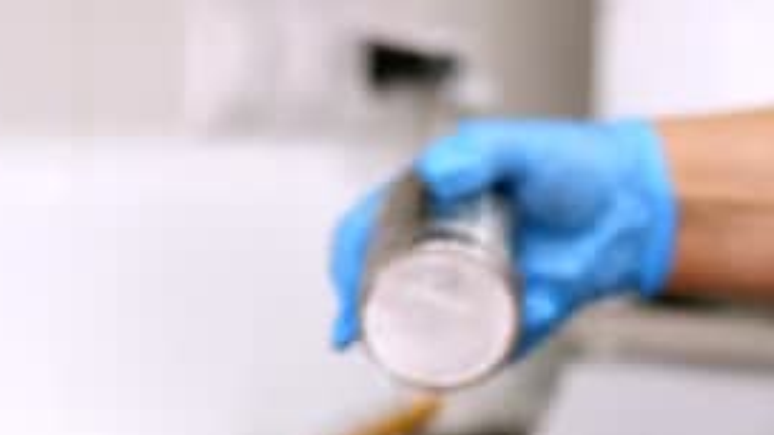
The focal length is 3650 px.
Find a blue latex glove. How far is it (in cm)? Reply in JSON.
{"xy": [553, 214], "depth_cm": 158.4}
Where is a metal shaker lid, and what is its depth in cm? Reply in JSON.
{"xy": [439, 317], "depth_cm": 136.1}
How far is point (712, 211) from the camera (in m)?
1.62
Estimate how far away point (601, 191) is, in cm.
157.5
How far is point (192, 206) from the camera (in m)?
2.10
